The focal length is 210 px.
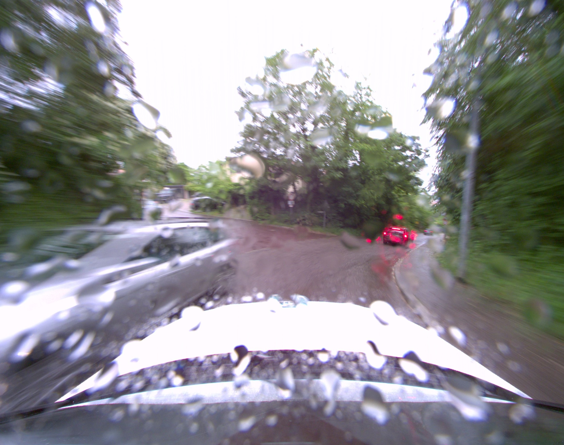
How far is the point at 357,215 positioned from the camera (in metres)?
22.9

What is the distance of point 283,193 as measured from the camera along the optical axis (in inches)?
782

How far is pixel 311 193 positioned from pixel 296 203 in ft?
5.69

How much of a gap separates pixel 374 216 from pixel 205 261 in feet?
87.5

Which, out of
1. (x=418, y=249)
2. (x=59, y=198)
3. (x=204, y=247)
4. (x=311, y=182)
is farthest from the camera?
(x=311, y=182)

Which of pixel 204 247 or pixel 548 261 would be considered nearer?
pixel 204 247

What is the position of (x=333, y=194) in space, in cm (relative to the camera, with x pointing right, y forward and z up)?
(429, 1924, 240)

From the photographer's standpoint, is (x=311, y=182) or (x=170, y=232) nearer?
(x=170, y=232)

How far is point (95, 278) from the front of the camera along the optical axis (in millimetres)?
2027

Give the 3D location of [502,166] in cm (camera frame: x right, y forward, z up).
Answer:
(546, 532, 137)

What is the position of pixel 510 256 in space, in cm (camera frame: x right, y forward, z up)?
(490, 460, -77)

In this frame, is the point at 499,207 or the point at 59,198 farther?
the point at 59,198

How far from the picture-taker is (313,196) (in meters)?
19.2

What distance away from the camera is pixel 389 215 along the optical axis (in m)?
29.5

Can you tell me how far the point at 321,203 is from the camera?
1973 centimetres

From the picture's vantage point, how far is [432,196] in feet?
37.4

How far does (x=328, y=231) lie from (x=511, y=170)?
13834mm

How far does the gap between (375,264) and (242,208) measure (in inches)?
781

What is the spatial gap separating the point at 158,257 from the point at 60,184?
27.8 ft

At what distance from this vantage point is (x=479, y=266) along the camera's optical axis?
4.74 m

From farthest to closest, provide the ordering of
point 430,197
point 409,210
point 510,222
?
point 409,210
point 430,197
point 510,222

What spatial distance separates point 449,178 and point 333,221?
11.4m

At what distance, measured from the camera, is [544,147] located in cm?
399
